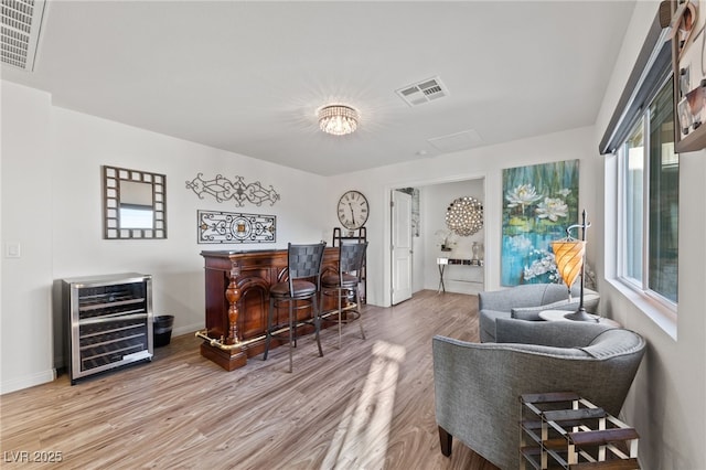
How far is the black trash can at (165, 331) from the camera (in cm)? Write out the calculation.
Edge pixels: (163, 314), (163, 346)
True size ~ 35.8 cm
Apparent size = 346 - 314 = 32 px
Focal length ~ 280 px
Distance from the camera = focal length * true size / apparent size = 280 * 35.8 / 32 = 313.2 cm
